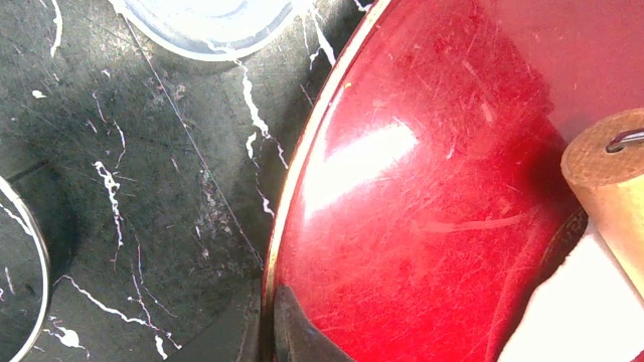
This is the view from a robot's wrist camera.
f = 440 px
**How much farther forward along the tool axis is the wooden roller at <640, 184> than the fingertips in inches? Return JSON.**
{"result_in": 0.4}

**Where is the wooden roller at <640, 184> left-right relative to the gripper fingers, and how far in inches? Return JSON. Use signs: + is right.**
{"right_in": 4.3}

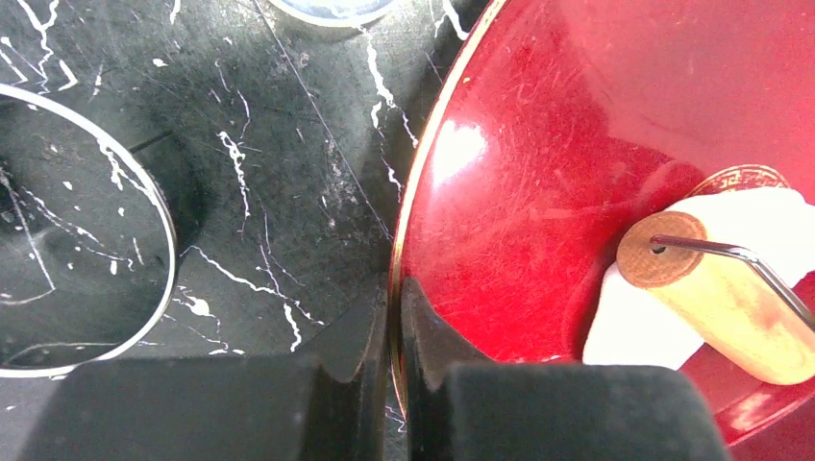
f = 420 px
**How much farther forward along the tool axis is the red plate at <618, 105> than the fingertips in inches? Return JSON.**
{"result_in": 1.6}

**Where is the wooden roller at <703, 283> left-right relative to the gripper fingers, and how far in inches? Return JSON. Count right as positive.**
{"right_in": 4.1}

